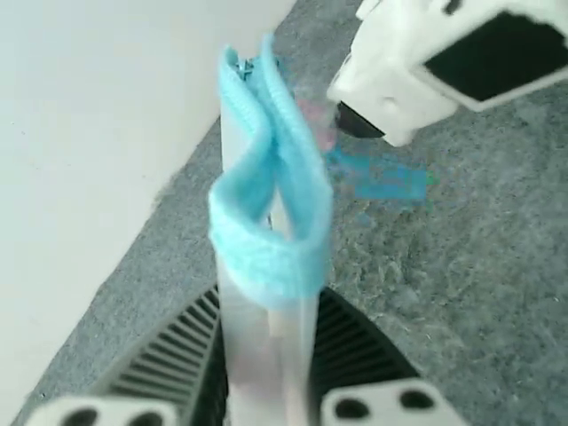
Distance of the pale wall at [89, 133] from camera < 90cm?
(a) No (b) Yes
b
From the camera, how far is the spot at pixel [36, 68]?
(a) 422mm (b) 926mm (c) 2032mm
a
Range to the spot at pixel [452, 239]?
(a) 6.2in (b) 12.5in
b
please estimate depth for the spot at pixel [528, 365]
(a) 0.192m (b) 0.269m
b
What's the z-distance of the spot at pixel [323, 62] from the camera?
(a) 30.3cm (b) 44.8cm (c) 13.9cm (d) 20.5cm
b
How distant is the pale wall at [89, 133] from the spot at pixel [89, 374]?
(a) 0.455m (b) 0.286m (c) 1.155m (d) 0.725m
b
